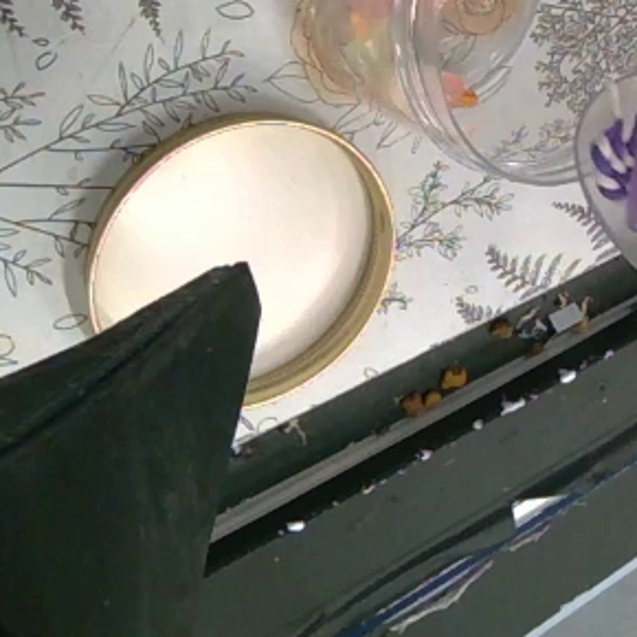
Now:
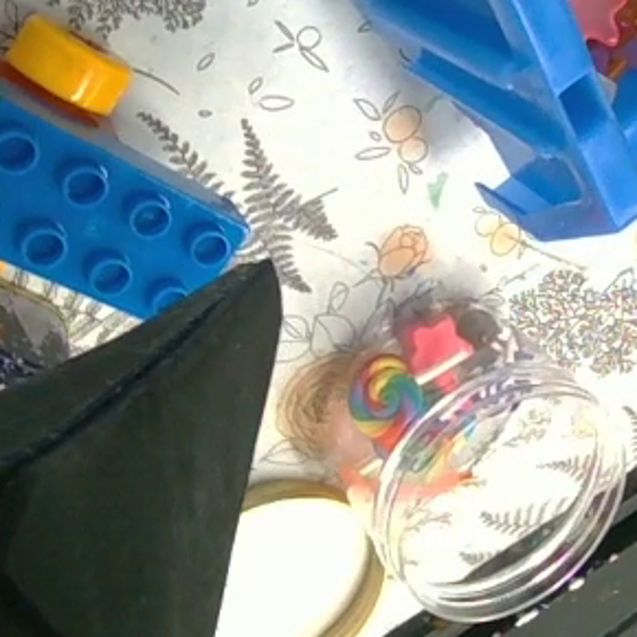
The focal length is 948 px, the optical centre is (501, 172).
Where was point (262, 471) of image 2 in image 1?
[264, 100]
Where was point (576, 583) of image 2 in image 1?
[568, 376]
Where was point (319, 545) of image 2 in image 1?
[314, 224]
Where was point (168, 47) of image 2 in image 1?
out of view
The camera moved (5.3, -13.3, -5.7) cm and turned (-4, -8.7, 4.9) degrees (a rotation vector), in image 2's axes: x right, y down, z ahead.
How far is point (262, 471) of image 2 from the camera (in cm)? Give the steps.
Same point in image 1: (264, 100)
Lens distortion: small
Without the rotation = (264, 100) rotated by (4, 8.7, -4.9) degrees = (403, 50)
Shift in y = 50 - 471 = -421 px
Pixels from centre = 50 - 172 = -122 px
Depth = (focal length * move down - pixels from centre * move ahead) / shift = (948 * (-13.3) - (-122) * (-5.7)) / (-421) = (-12608.4 - 695.4) / (-421) = -13303.8 / (-421) = 31.6 cm
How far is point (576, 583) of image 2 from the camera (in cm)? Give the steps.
Same point in image 1: (568, 376)
Lens distortion: small
Without the rotation = (568, 376) rotated by (4, 8.7, -4.9) degrees = (728, 299)
Shift in y = 299 - 583 = -284 px
Pixels from centre = 299 - 172 = 127 px
Depth = (focal length * move down - pixels from centre * move ahead) / shift = (948 * (-13.3) - 127 * (-5.7)) / (-284) = (-12608.4 - (-723.9)) / (-284) = -11884.5 / (-284) = 41.8 cm
